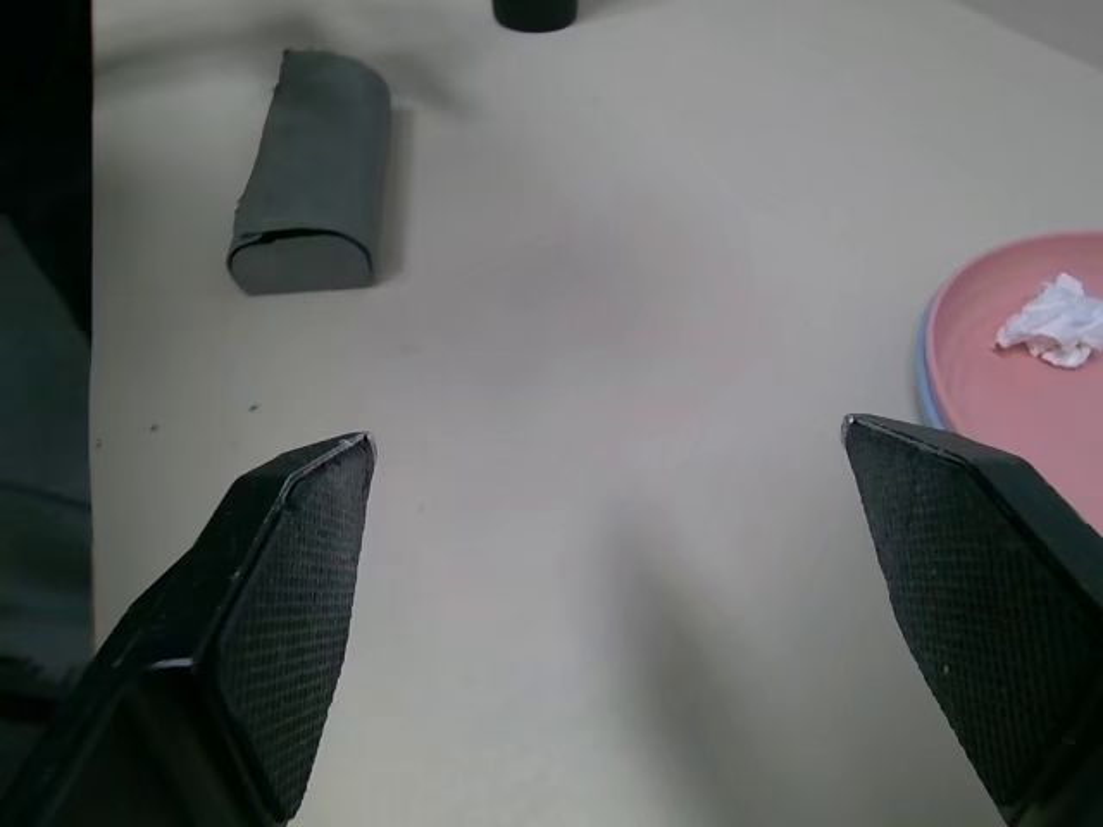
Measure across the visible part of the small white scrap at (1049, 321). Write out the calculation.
Real size ~ 3.2 cm
Opposite edges: (1028, 301), (1087, 359)
Size in the image = sqrt((1087 - 1028)**2 + (359 - 301)**2) = 83 px
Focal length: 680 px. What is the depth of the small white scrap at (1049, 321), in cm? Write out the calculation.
Distance = focal length * real size / size in the image = 680 * 3.2 / 83 = 26.2 cm
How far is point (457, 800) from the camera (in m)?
0.176
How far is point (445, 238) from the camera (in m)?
0.328
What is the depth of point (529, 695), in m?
0.194
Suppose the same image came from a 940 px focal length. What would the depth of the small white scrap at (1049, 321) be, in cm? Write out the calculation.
Distance = focal length * real size / size in the image = 940 * 3.2 / 83 = 36.2 cm
